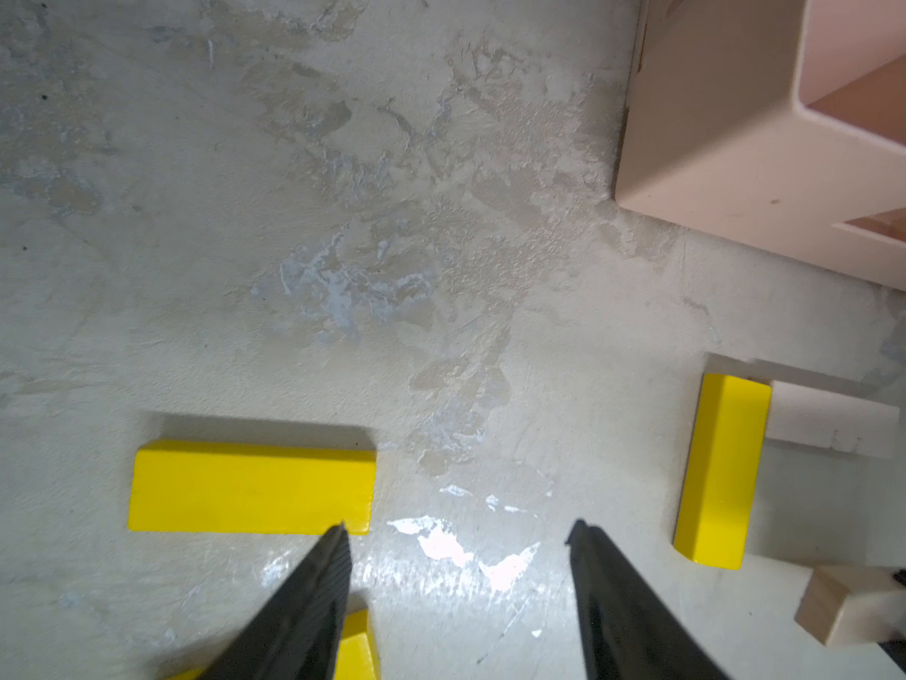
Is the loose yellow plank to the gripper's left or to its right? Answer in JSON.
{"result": "left"}
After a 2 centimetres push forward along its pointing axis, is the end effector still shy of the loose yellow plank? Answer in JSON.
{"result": true}
